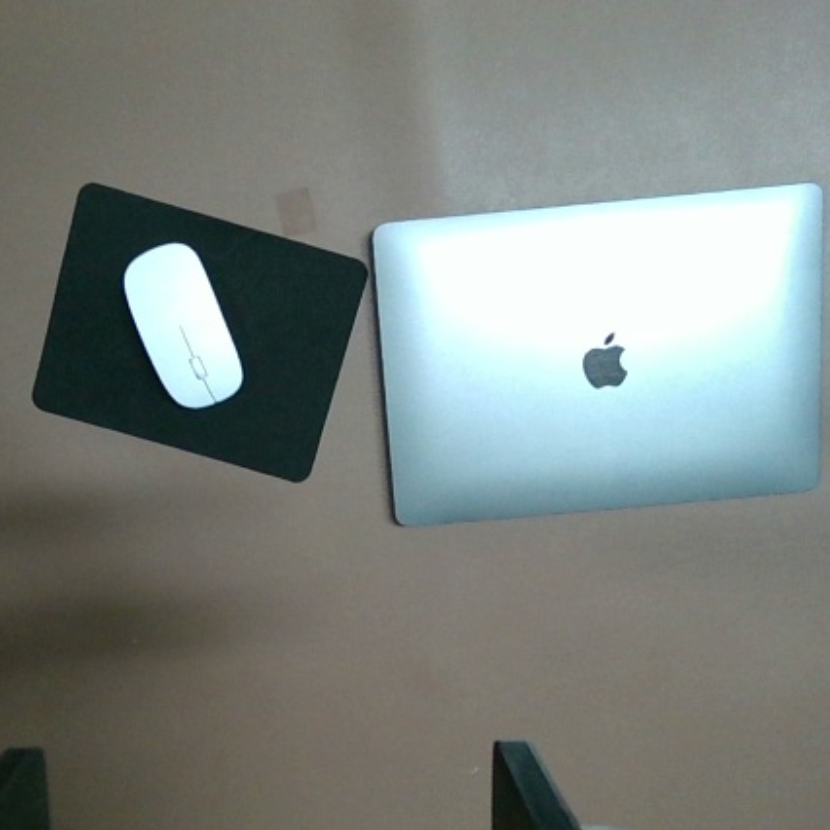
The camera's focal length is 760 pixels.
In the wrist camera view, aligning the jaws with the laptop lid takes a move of 21.4cm to the right and 11.4cm up.
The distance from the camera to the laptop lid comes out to 52.1cm.
